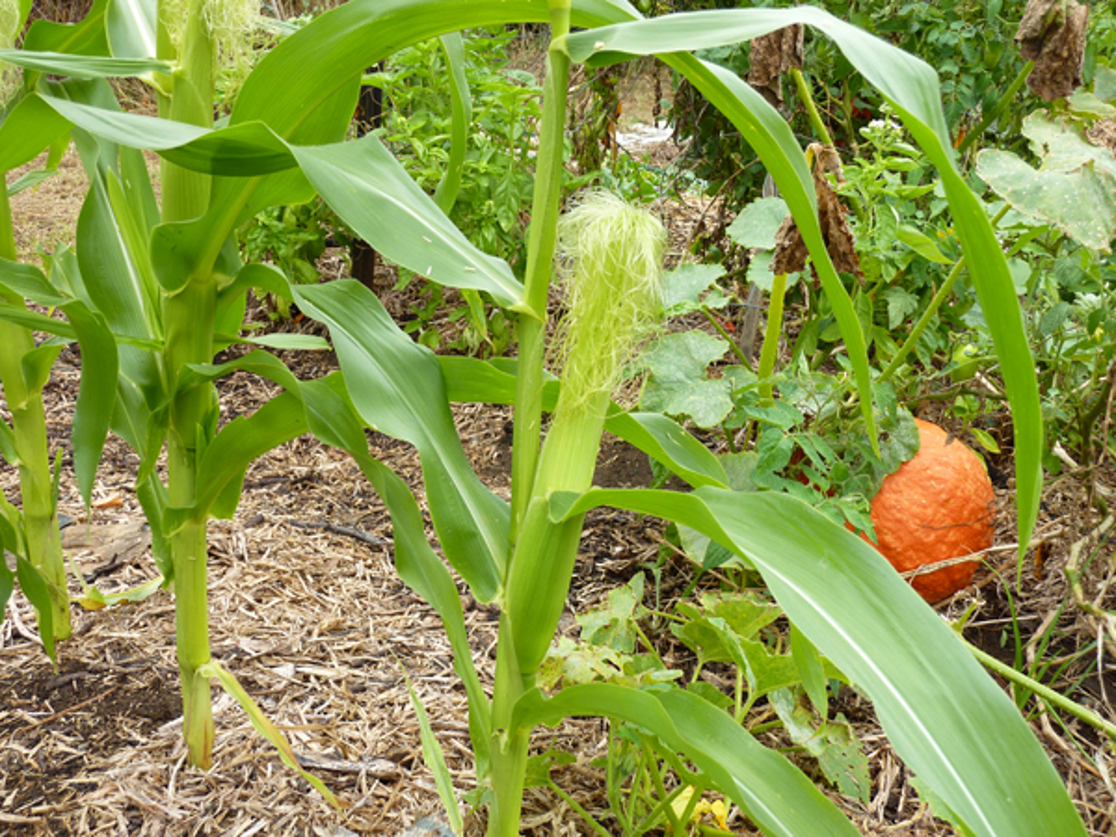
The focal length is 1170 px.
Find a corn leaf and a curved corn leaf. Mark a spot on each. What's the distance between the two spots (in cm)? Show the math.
Corn leaf: pixel (406, 542), depth ≈ 71.1 cm
Curved corn leaf: pixel (333, 179), depth ≈ 66.4 cm
Gap across the image ≈ 21.3 cm
Depth gap = 71.1 - 66.4 = 4.7 cm
Distance = √(gap across the image² + depth gap²) = √(21.3² + 4.7²) = 21.8 cm
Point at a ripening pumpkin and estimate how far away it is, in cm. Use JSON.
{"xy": [936, 512], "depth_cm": 107.9}
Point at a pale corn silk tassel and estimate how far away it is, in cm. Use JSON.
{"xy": [605, 294], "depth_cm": 68.3}
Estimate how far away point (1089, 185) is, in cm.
81.7
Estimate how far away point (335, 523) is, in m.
1.307
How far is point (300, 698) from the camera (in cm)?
99.1
